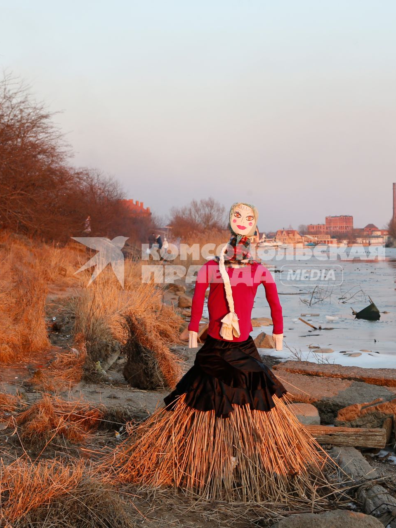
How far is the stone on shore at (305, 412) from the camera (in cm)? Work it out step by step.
Opposite edges: (287, 405), (320, 423)
Actual span ≈ 32.4 cm
Span in the image = √((320 - 287)² + (423 - 405)²) = 38 px
Focal length ≈ 550 px
Distance = focal length · actual span / span in the image = 550 · 32.4 / 38 = 468.9 cm
